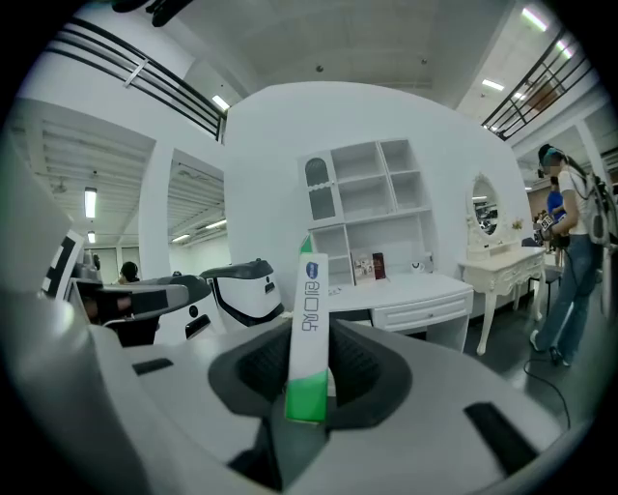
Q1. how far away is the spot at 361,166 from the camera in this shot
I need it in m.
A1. ~1.27 m.

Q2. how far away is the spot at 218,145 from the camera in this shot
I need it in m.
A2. ~1.71 m.

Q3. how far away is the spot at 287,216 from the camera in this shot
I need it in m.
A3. ~1.51 m.

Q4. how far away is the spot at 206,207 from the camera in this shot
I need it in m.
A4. ~3.21 m.

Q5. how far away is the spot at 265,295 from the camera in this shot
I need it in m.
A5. ~1.09 m.

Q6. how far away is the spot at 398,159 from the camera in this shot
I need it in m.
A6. ~1.14 m.

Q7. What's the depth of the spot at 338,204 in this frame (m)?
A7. ~1.10 m.

